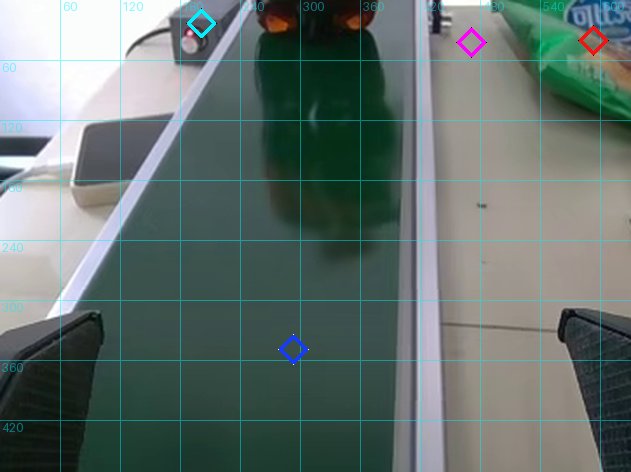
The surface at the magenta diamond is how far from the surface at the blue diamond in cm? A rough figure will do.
42 centimetres
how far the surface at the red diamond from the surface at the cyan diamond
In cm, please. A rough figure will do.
26 centimetres
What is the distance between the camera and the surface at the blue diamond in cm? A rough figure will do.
15 centimetres
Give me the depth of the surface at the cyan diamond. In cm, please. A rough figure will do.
49 centimetres
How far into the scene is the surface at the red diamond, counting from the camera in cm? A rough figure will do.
42 centimetres
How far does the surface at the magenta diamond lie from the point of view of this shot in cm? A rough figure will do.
52 centimetres
